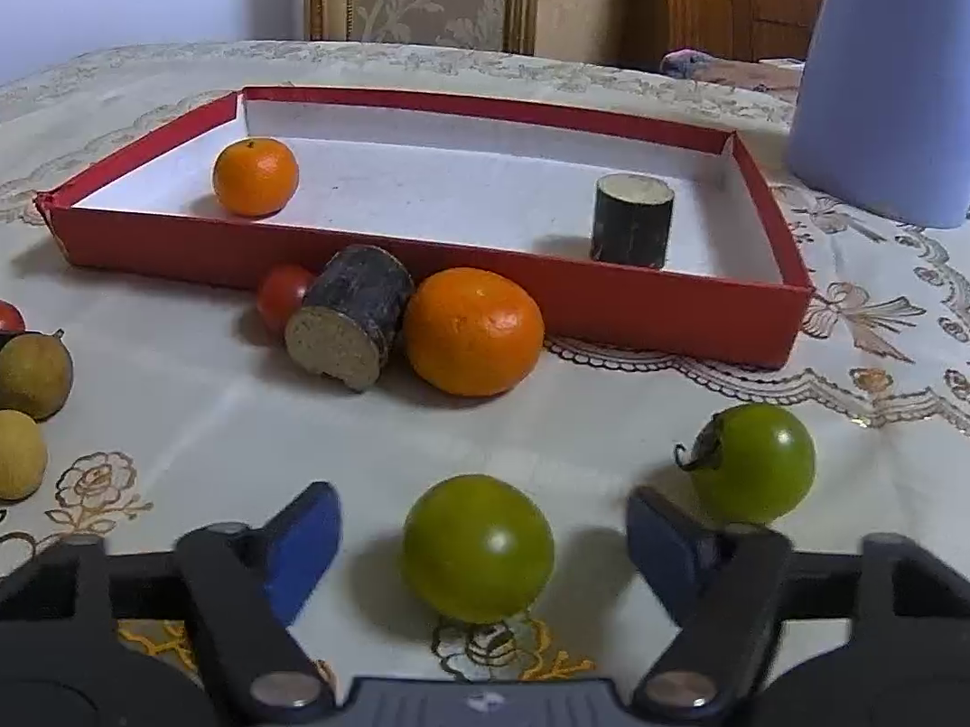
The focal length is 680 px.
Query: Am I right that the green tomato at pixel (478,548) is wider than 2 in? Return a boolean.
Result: false
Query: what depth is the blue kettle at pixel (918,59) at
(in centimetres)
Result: 33.5
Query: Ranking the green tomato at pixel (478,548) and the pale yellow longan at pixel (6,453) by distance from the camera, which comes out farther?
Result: pale yellow longan
